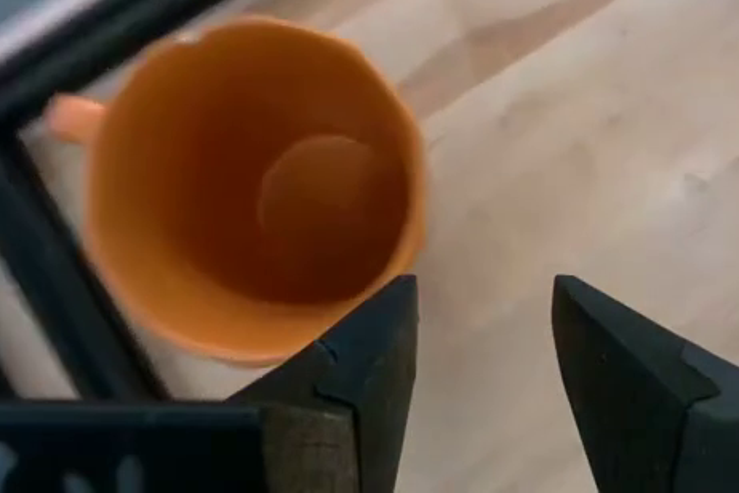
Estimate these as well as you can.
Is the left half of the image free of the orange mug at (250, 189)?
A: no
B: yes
A
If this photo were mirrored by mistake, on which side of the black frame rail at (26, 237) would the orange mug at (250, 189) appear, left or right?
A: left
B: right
A
